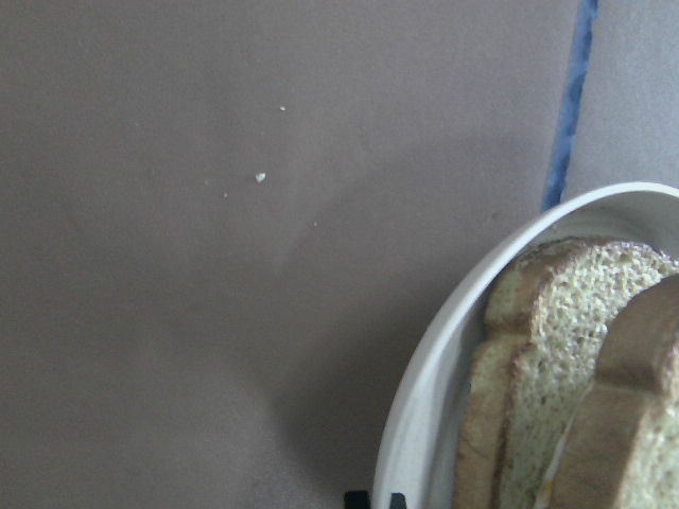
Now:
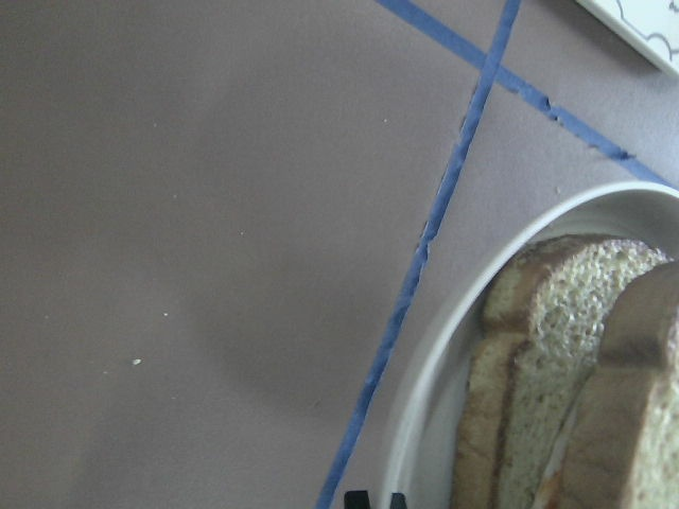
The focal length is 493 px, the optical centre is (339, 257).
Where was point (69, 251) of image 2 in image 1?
[145, 31]
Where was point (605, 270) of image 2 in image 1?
moved
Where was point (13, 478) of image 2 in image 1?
[140, 347]
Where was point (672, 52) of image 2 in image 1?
out of view
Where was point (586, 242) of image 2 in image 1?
moved
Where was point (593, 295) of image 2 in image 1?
moved
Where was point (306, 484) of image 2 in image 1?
hidden
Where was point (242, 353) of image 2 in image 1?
[387, 158]
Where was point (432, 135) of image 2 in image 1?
out of view
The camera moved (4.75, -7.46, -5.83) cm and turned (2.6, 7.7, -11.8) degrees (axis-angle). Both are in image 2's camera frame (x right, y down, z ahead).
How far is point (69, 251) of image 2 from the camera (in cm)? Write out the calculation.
In image 1: (145, 31)
Lens distortion: small
Corrected for the turn = (145, 31) rotated by (-2.6, -7.7, 11.8) degrees = (121, 3)
Parallax in y = 3 - 251 = -248 px
Pixels from centre = 3 - 257 = -254 px
Depth = (focal length * move down - pixels from centre * move ahead) / parallax = (493 * (-7.46) - (-254) * (-5.83)) / (-248) = (-3677.78 - 1480.82) / (-248) = -5158.6 / (-248) = 20.8 cm
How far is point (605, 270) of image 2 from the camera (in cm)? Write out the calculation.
In image 1: it moved, so can't triangulate
Estimated depth: about 17.5 cm
